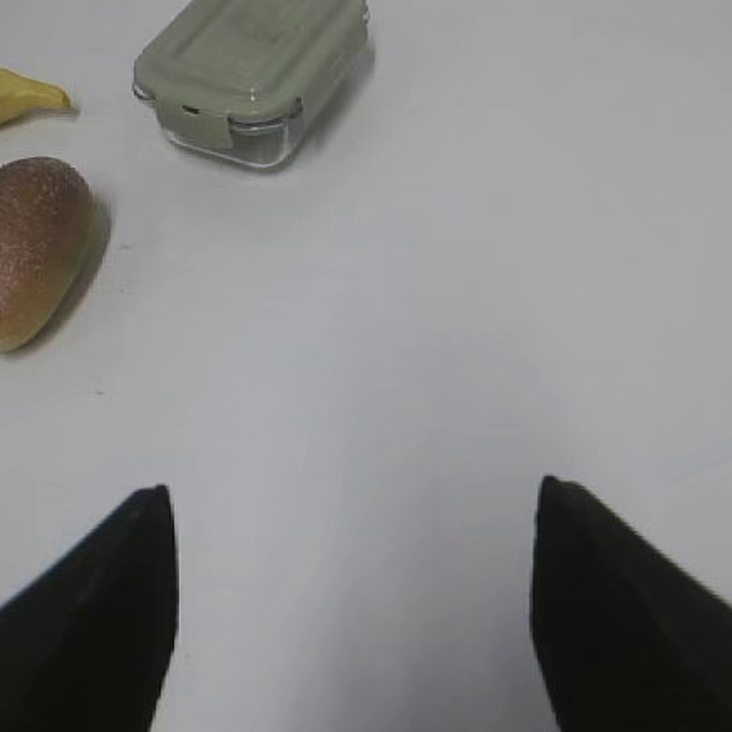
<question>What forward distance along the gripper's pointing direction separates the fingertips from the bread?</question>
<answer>around 28 centimetres</answer>
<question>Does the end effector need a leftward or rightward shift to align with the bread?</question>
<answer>left</answer>
